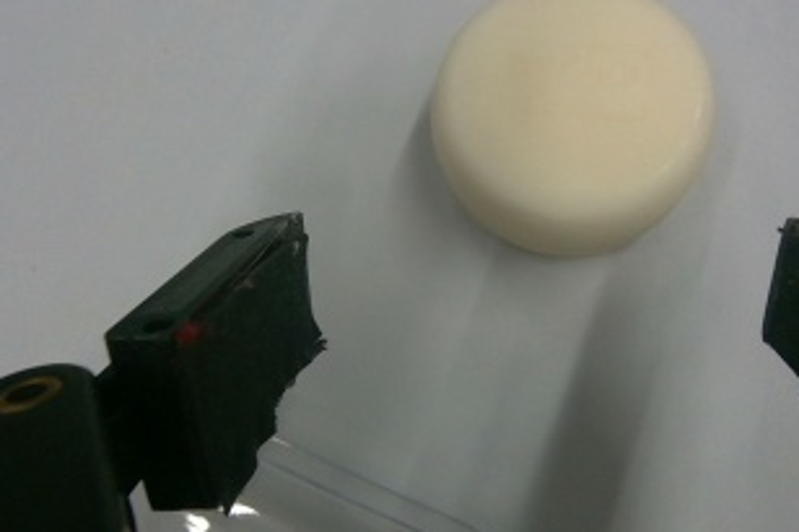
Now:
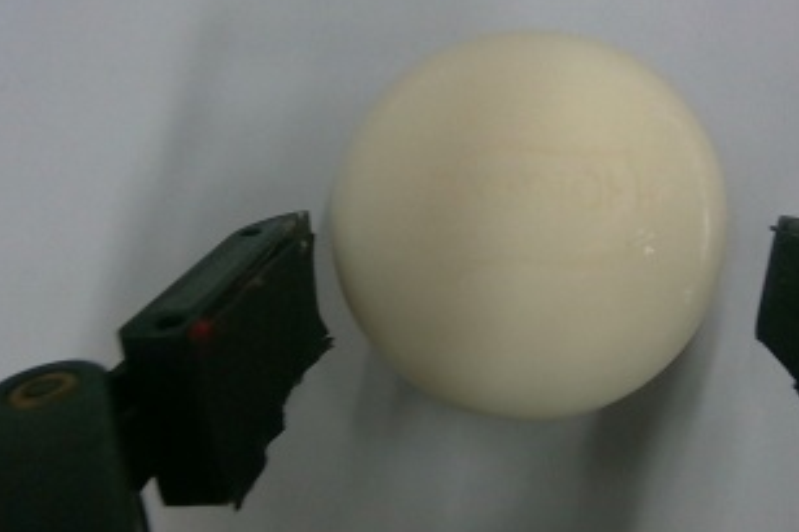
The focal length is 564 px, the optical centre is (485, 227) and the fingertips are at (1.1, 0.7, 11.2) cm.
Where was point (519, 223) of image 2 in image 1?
[566, 88]
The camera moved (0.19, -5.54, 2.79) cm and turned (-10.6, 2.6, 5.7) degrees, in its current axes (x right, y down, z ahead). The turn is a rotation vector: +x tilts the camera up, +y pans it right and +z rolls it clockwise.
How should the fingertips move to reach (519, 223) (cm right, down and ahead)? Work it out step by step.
Same point in image 1: (566, 88)
Lens distortion: small
With the camera's turn undone = (566, 88) rotated by (10.6, -2.6, -5.7) degrees = (524, -35)
Parallax in y = -35 - 223 = -258 px
Pixels from centre = -35 - 227 = -262 px
Depth = (focal length × move down - pixels from centre × move ahead) / parallax = (564 × (-5.54) - (-262) × 2.79) / (-258) = (-3124.56 - (-730.98)) / (-258) = -2393.58 / (-258) = 9.3 cm
Right of the camera = (x - centre x) × depth / focal length = (519 - 485) × 9.3 / 564 = 0.6 cm
Down from the camera = (y - centre y) × depth / focal length = (223 - 227) × 9.3 / 564 = -0.1 cm
From the fingertips = (right, down, depth) - fingertips = (0.6, -0.1, 9.3) - (1.1, 0.7, 11.2) = (-0.5, -0.8, -1.9) cm
Between the fingers? maybe
